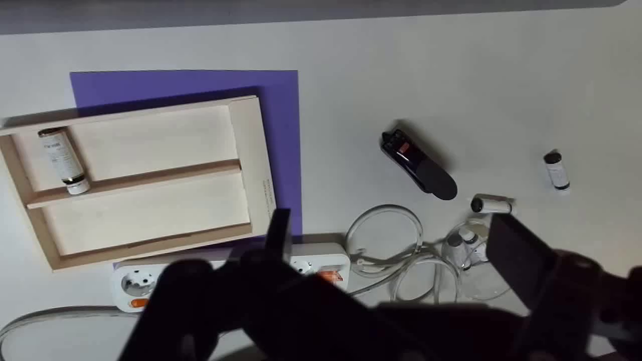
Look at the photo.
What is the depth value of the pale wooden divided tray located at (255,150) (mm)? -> 471 millimeters.
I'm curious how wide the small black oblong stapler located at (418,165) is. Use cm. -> 3.7 centimeters.
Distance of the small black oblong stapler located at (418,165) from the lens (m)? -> 0.505 meters.
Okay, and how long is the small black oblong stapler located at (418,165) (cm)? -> 13.5 centimeters.
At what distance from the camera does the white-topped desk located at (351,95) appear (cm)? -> 49.0 centimeters.
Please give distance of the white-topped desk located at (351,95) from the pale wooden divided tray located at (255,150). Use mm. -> 147 millimeters.
